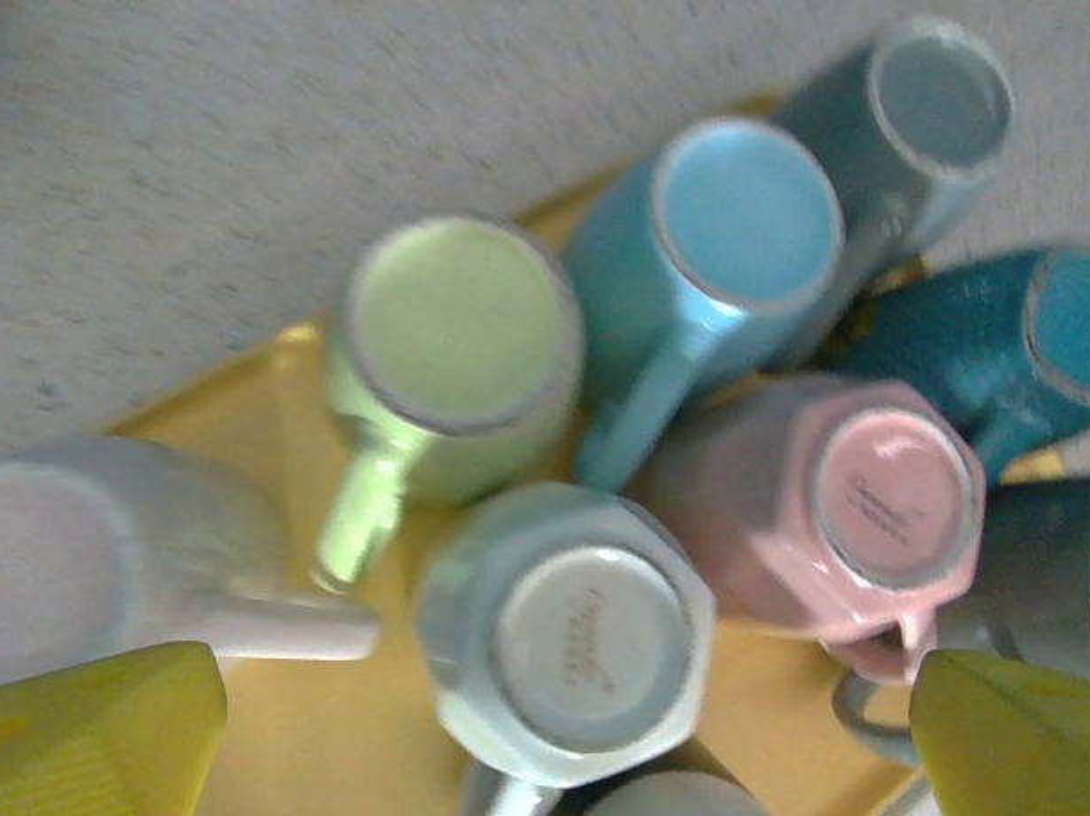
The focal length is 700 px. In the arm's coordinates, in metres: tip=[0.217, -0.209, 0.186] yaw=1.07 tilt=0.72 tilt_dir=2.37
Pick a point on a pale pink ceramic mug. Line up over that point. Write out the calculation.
Pale pink ceramic mug: at (818, 496)
Where the gripper would land: (504, 644)
Offset right in the image ≈ 0.076 m
Offset up in the image ≈ 0.034 m
Image right, in the arm's axes = (cos(yaw), sin(yaw)) = (cos(1.07), sin(1.07)) = (0.480, 0.877)
Image up, in the arm's axes = (-sin(yaw), cos(yaw)) = (-0.877, 0.480)
Move = offset right × image right + offset up × image up = 0.076 × (0.480, 0.877) + 0.034 × (-0.877, 0.480) = (0.007, 0.083) m
New position = tip + move = (0.217, -0.209) + (0.007, 0.083) = (0.224, -0.126) m
Distance to move = √(0.007² + 0.083²) = 0.083 m
Lined up before the move (within 0.02 m)? 0.083 ≥ 0.02, so no
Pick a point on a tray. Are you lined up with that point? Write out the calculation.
Tray: at (337, 765)
Where the gripper would land: (504, 644)
Offset right in the image ≈ -0.042 m
Offset up in the image ≈ -0.049 m
Image right, in the arm's axes = (cos(yaw), sin(yaw)) = (cos(1.07), sin(1.07)) = (0.480, 0.877)
Image up, in the arm's axes = (-sin(yaw), cos(yaw)) = (-0.877, 0.480)
Move = offset right × image right + offset up × image up = -0.042 × (0.480, 0.877) + (-0.049) × (-0.877, 0.480) = (0.023, -0.060) m
New position = tip + move = (0.217, -0.209) + (0.023, -0.060) = (0.240, -0.269) m
Distance to move = √(0.023² + (-0.060)²) = 0.064 m
Lined up (within 0.02 m)? 0.064 ≥ 0.02, so no
